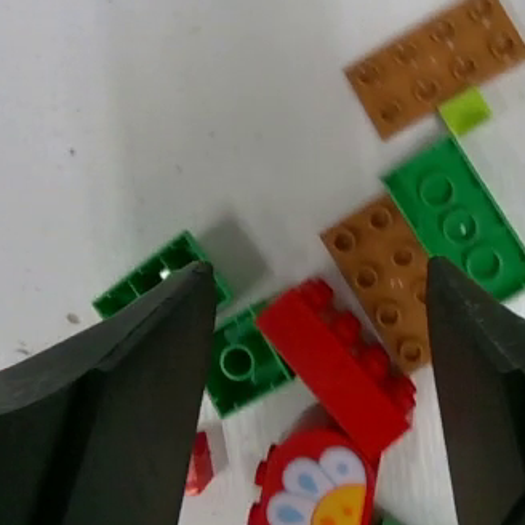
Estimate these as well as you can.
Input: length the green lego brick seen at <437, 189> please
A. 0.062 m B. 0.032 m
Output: A
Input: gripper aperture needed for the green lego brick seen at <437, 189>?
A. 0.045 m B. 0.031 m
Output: B
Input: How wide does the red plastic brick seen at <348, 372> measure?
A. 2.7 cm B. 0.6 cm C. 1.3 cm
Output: A
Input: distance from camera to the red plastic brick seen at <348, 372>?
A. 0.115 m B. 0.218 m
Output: B
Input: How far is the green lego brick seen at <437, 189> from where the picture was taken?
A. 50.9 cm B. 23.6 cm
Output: B
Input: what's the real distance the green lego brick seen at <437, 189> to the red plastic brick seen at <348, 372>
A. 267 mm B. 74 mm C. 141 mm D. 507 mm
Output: B
